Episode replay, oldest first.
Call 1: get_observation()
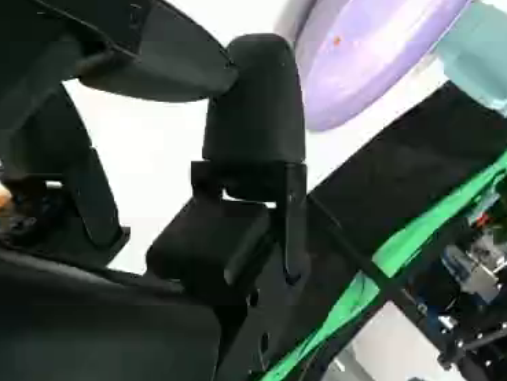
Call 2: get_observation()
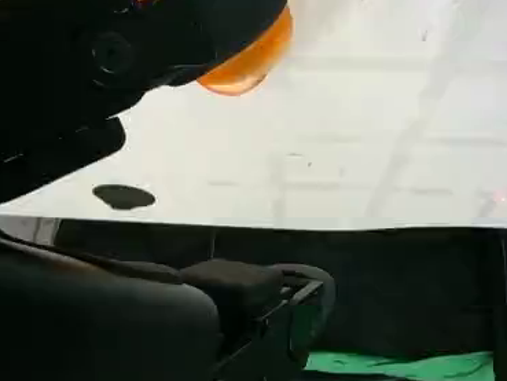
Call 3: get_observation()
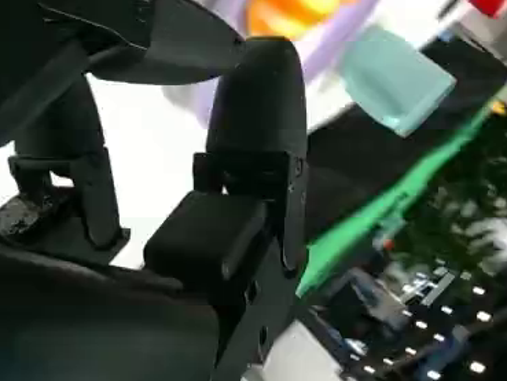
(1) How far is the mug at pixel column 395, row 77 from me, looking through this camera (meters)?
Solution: About 0.519 metres.
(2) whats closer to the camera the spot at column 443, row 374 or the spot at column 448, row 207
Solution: The spot at column 448, row 207.
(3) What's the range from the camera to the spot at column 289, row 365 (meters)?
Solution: About 1.781 metres.
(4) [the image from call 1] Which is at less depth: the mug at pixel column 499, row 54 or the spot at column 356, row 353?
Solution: The mug at pixel column 499, row 54.
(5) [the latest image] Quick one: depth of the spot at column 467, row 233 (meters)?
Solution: About 4.271 metres.
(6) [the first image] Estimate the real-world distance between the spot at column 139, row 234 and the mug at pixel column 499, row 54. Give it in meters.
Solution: About 0.356 metres.
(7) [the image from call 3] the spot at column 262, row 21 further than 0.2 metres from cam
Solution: Yep.
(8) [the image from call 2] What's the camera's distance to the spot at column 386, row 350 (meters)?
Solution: About 0.799 metres.
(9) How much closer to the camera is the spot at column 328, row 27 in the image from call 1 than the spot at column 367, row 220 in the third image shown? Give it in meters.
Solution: 0.796 metres.
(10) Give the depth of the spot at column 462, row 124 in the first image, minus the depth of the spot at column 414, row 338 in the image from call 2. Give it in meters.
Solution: 0.183 metres.
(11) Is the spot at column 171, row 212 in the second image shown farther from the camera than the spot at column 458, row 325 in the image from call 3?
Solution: Nope.
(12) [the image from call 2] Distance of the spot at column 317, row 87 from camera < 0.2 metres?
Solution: Nope.
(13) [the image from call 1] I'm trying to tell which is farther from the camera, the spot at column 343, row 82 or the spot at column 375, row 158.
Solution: The spot at column 375, row 158.
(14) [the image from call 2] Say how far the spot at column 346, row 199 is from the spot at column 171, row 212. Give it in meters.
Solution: About 0.181 metres.
